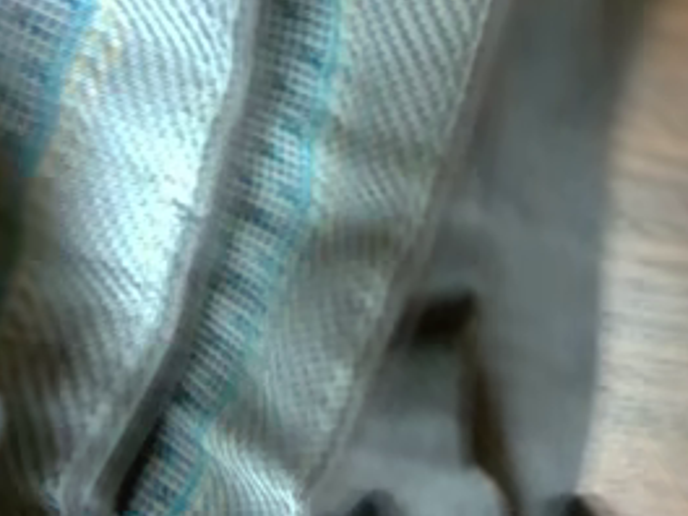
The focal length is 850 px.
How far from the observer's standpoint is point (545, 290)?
0.481 ft

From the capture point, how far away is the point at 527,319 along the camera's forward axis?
0.489 feet

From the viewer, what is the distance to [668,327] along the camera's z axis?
0.486ft

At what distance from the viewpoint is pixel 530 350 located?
153 mm

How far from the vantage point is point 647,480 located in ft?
0.55

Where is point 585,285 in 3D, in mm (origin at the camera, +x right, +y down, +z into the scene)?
(43, 5, 147)

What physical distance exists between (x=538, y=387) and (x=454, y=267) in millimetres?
32

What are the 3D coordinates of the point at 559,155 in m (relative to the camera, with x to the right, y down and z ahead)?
(0.035, -0.017, 0.134)

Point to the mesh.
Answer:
(165, 100)

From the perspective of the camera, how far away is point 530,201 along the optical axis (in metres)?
0.14

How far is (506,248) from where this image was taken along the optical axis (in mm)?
142

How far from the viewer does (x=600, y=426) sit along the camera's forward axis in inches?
6.42
